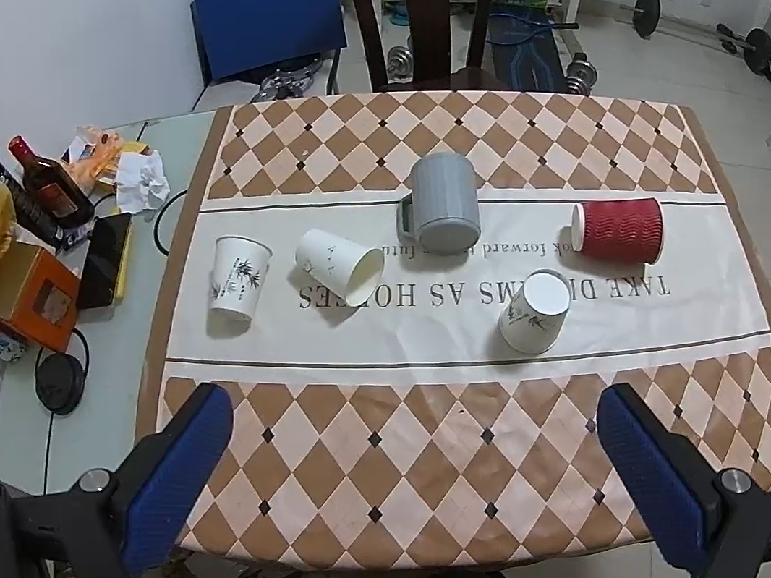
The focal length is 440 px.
Work out how far the red ribbed cup near (615, 231) is from the camera's viewpoint. No need to be exact. Reply in plain English. -> About 50 cm from the camera.
Looking at the white paper cup near (350, 270), how wide is it? No need to be exact. Reply in plain English. -> 6 cm or so.
What's your best estimate of how long the white paper cup near (350, 270) is? No need to be exact. Reply in plain English. -> About 11 cm, I think.
Measure how far the red ribbed cup near (615, 231) and the white paper cup near (350, 270) are from each other. No need to be exact. Reply in plain English. -> That's roughly 32 cm.
